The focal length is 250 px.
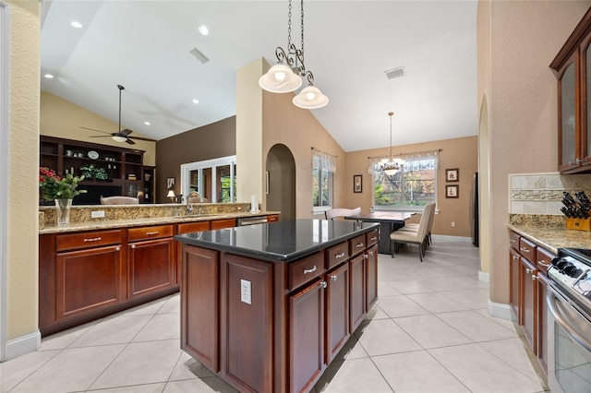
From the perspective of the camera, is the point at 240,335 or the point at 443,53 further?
the point at 443,53

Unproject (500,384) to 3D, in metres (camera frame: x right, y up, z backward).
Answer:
(1.20, -1.10, -1.46)

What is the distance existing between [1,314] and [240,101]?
12.6ft

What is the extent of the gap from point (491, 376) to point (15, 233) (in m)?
3.25

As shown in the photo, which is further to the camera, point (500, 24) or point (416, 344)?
point (500, 24)

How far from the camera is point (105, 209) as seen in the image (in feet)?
8.82

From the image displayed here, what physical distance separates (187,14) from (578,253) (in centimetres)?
447

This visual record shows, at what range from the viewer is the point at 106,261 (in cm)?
223

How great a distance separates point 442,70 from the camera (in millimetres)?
4031

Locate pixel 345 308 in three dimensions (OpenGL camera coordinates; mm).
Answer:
(340, -757, -1685)

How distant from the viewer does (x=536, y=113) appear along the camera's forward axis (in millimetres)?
2156

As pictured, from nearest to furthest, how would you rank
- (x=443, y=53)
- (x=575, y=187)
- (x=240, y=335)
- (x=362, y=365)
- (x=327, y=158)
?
(x=240, y=335), (x=362, y=365), (x=575, y=187), (x=443, y=53), (x=327, y=158)

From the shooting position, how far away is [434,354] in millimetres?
1741

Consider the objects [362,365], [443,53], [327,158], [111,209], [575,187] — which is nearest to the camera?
[362,365]

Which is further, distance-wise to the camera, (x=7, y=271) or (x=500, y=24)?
(x=500, y=24)

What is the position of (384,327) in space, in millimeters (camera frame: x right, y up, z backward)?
(757, -1110, -2121)

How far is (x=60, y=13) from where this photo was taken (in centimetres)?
369

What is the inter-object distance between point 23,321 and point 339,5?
422cm

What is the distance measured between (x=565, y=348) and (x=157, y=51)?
5633 millimetres

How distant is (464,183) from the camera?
235 inches

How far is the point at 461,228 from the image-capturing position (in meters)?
6.01

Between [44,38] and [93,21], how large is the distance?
1.20 m

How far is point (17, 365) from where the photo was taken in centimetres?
164
